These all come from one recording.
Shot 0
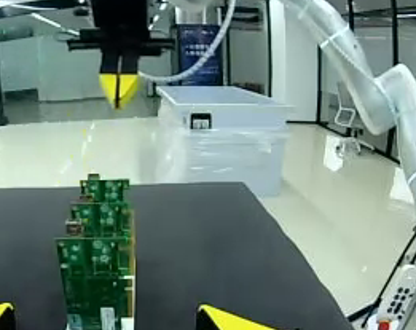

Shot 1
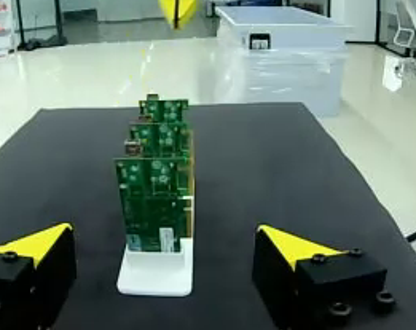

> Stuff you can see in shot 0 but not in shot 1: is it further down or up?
up
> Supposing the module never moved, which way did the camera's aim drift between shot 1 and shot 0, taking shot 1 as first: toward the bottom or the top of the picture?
the top
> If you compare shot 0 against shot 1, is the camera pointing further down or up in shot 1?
down
